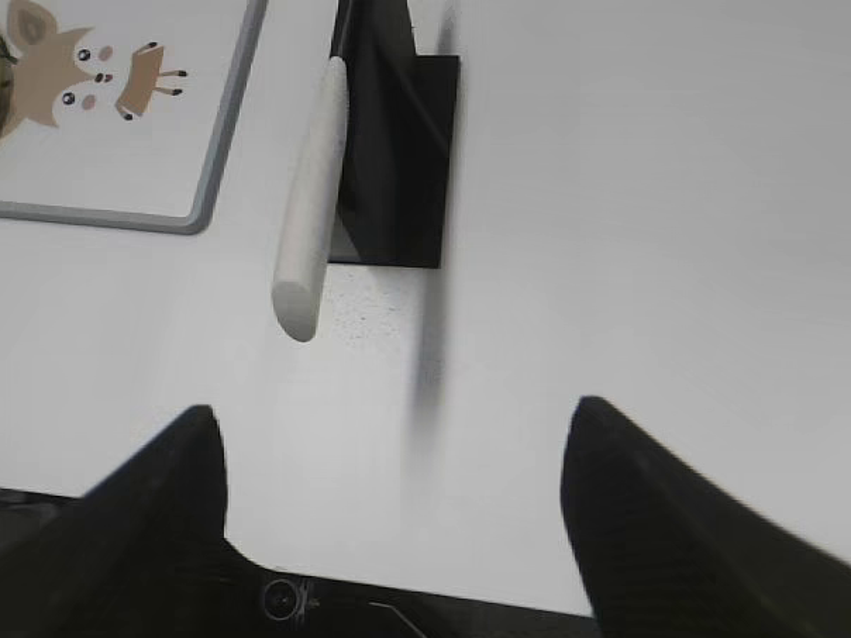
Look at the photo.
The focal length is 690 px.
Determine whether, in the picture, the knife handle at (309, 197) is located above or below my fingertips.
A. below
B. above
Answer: B.
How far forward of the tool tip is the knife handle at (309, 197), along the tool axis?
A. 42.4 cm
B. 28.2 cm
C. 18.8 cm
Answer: C.
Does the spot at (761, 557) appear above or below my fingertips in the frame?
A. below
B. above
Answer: A.
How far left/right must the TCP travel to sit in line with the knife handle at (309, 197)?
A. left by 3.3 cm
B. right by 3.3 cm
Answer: A.
